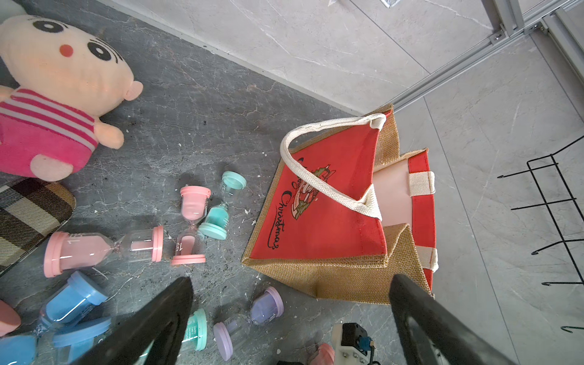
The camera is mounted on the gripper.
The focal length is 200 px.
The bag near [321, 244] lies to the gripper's right.
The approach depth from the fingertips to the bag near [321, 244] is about 12.9cm.
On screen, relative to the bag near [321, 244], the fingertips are lower.
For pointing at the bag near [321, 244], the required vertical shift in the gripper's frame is down.
